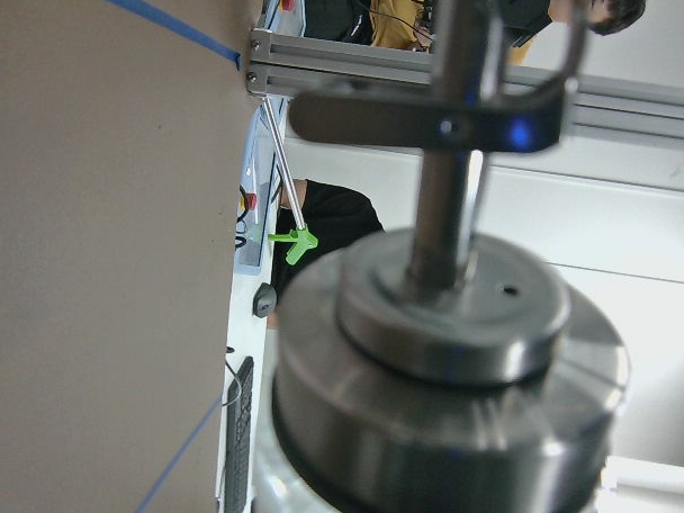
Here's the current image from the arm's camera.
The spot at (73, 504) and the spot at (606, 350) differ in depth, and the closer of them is the spot at (606, 350).
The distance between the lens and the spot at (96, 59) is 29.3 cm.
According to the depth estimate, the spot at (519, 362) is 11.8 cm from the camera.
